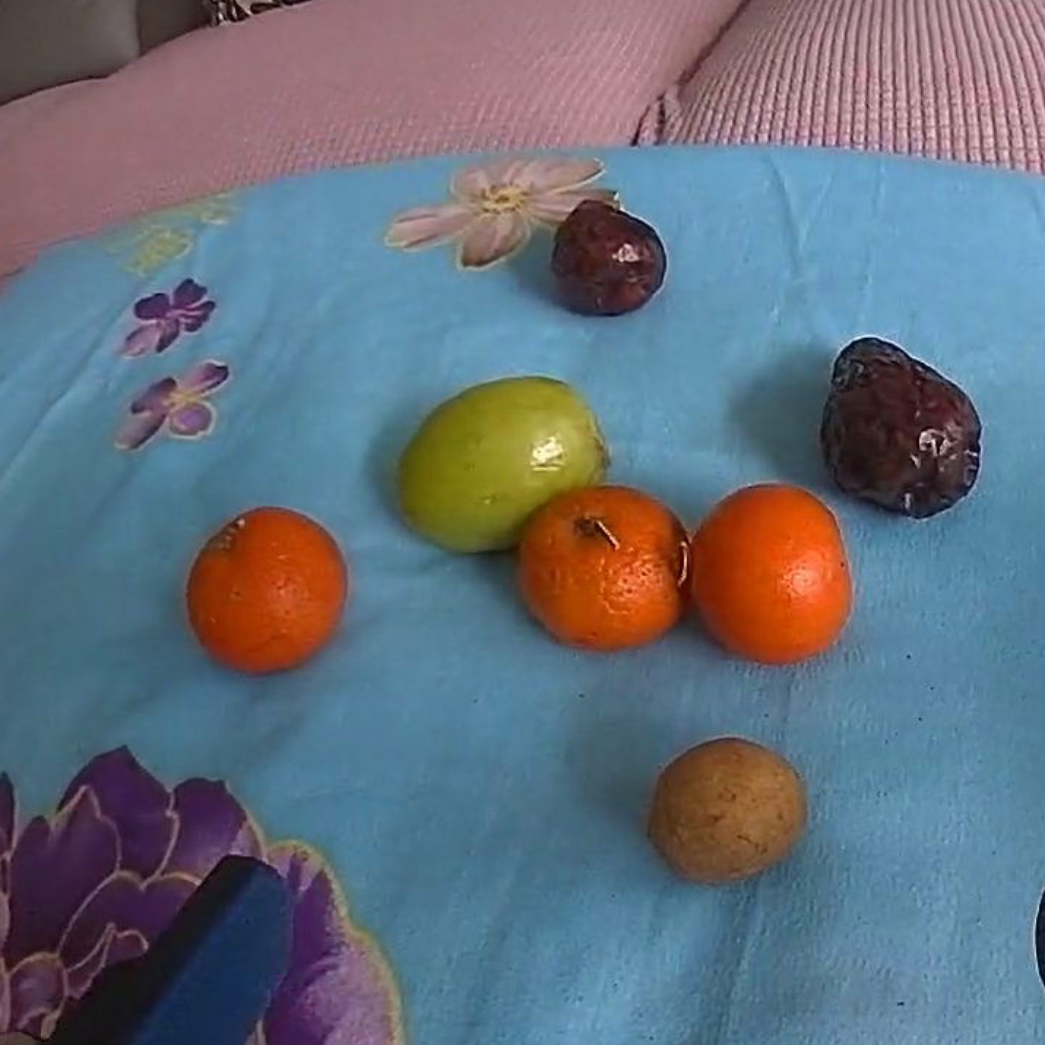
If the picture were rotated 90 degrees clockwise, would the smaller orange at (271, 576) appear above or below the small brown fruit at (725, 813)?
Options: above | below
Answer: above
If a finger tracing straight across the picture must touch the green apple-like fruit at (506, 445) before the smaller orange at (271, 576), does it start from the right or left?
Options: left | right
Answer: right
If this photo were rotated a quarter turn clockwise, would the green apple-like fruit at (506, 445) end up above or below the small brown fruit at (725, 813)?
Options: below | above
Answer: above
